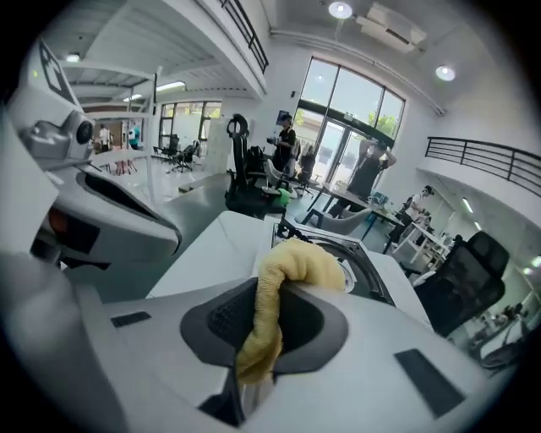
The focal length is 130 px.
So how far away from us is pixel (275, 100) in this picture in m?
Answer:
approx. 3.10 m
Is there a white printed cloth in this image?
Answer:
no
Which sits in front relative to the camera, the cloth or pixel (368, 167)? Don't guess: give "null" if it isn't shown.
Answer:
the cloth
